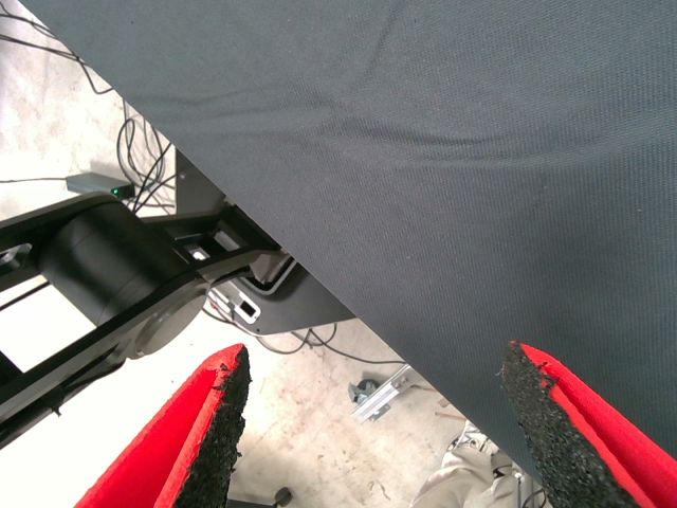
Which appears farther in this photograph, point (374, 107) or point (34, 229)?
point (34, 229)

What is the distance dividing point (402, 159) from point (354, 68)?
0.124ft

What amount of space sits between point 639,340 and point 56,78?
6.254ft

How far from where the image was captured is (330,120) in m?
0.16

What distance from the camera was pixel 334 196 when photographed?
0.563ft

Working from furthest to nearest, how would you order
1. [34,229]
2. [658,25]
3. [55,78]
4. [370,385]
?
[55,78], [370,385], [34,229], [658,25]

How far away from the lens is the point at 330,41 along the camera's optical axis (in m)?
0.15

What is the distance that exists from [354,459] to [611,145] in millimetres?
1659

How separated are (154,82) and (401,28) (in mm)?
115

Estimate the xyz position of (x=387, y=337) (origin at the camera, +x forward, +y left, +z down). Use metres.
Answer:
(0.185, -0.021, 0.034)

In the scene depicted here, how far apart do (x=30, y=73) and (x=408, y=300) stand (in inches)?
77.20

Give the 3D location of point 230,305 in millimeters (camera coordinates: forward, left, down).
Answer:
(1021, 277, 109)

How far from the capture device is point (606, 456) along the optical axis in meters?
0.06

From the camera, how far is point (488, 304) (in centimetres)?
16.3

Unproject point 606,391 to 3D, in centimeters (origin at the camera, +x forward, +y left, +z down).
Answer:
(15.6, -10.3, 5.0)

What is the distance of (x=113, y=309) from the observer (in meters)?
0.45

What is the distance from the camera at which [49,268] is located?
45.5 cm

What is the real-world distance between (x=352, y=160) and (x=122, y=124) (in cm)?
156.7

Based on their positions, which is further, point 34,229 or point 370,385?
point 370,385

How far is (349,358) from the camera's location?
1407 millimetres

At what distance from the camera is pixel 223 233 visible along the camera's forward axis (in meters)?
0.78

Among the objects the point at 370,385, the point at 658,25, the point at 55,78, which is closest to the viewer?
the point at 658,25

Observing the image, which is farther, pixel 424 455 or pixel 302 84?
pixel 424 455
